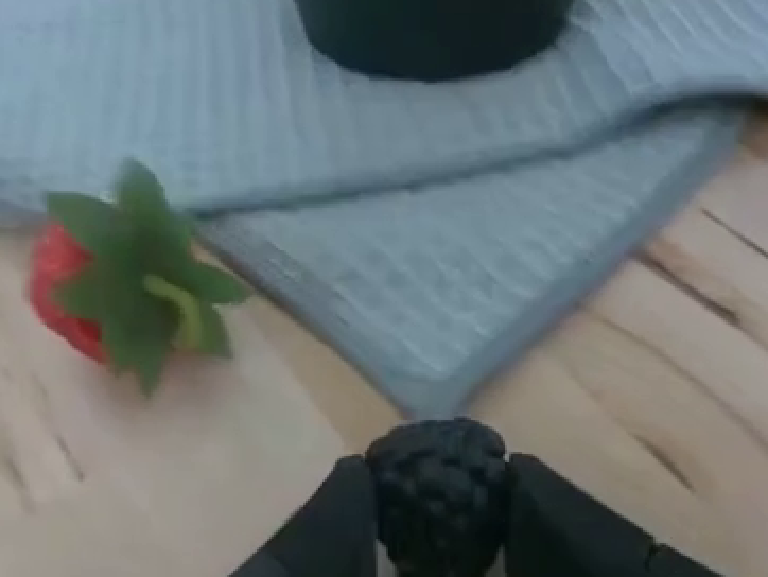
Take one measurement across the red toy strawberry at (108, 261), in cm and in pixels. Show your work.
Physical size ~ 3.6 cm
Opposite edges: (53, 193), (179, 349)
Size in the image = sqrt((179 - 53)**2 + (349 - 193)**2) = 201 px
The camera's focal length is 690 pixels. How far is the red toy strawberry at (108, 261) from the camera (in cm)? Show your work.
Depth = focal length * physical size / size in the image = 690 * 3.6 / 201 = 12.4 cm
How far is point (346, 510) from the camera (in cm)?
8.5
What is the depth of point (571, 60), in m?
0.185
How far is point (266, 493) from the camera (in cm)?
12.5
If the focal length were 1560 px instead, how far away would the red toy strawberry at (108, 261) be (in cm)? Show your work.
Depth = focal length * physical size / size in the image = 1560 * 3.6 / 201 = 27.9 cm
